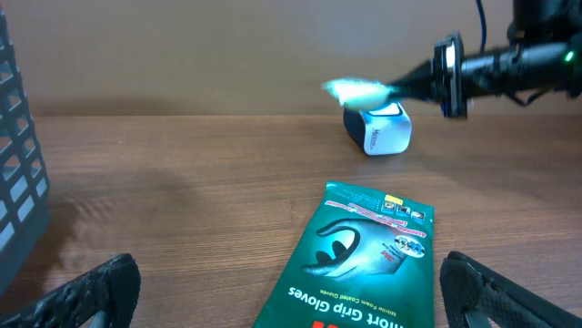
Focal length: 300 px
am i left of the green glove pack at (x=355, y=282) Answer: Yes
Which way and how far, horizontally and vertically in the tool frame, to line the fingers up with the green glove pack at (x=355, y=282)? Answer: Right by 0.06 metres / down by 0.13 metres
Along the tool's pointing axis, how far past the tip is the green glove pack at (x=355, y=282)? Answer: 0.12 metres
